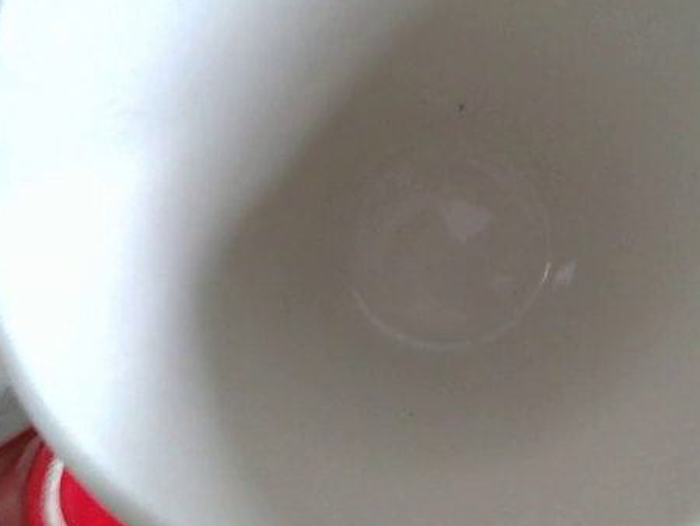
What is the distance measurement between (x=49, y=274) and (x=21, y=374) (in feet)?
0.040

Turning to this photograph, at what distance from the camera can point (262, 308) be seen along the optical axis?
0.329 ft

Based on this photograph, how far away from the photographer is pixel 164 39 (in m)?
0.078

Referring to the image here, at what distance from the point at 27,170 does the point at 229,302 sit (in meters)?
0.036

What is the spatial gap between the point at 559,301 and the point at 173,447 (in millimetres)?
75

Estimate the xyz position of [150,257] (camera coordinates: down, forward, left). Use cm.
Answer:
(-0.1, 8.0, 2.6)

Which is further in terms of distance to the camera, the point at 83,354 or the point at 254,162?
the point at 254,162

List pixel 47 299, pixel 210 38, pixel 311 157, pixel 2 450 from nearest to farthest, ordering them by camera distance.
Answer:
pixel 47 299 < pixel 210 38 < pixel 311 157 < pixel 2 450

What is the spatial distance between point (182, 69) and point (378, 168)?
0.176 ft

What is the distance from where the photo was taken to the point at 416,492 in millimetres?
69

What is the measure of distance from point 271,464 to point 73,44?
51 millimetres

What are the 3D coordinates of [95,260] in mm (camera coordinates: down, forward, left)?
(0, 71, 29)

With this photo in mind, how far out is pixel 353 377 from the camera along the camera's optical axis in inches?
4.02

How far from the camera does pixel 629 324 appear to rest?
0.085 meters

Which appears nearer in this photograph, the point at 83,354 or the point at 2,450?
the point at 83,354

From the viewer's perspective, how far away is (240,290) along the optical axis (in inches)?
3.83

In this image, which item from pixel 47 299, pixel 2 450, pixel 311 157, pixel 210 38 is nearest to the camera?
pixel 47 299

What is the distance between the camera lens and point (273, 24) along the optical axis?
0.290 ft

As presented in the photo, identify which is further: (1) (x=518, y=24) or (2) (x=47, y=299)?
(1) (x=518, y=24)

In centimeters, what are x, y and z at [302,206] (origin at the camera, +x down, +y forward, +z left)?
(-1.1, 11.5, 0.9)

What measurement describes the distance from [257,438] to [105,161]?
38 millimetres

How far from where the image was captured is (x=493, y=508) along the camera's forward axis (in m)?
0.062

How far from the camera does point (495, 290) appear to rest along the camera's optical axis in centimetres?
12.7
